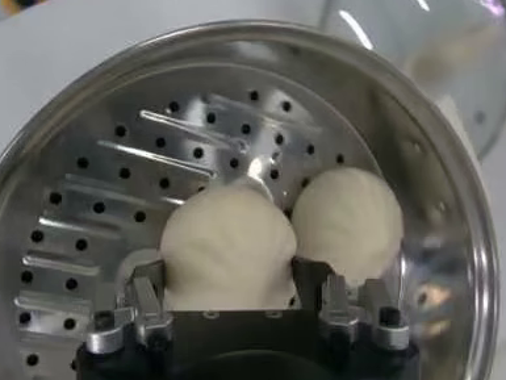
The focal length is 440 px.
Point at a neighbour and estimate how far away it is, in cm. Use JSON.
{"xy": [350, 224], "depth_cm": 25.7}
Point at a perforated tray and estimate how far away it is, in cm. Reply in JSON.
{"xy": [104, 204], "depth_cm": 25.4}
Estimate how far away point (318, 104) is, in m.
0.291
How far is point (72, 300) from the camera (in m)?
0.252
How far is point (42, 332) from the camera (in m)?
0.248
